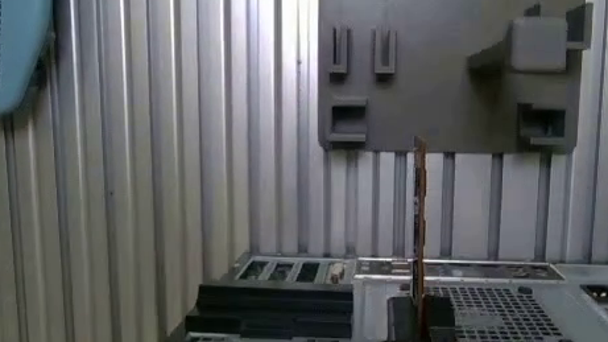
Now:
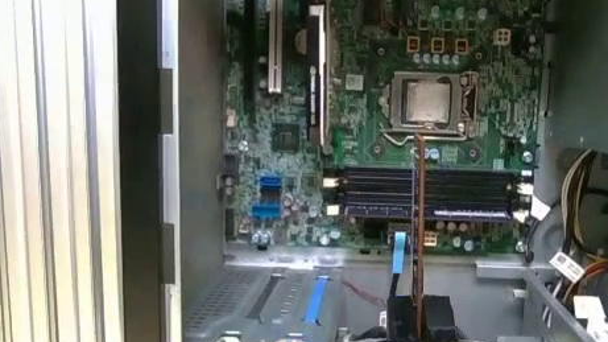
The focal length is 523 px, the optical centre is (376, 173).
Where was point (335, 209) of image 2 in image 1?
out of view
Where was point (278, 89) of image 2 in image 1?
out of view
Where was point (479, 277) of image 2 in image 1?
out of view
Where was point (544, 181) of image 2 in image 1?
out of view
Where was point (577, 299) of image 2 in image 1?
out of view
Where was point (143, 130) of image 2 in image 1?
out of view
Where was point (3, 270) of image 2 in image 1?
out of view
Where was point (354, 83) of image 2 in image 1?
out of view
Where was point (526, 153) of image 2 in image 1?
out of view
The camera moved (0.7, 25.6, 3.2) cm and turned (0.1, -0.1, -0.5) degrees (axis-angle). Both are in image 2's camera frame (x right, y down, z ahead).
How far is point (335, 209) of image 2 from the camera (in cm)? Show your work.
In image 1: out of view, so can't triangulate
Depth ≈ 39.6 cm
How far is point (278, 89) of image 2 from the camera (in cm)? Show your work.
In image 1: out of view, so can't triangulate
Depth ≈ 38.8 cm
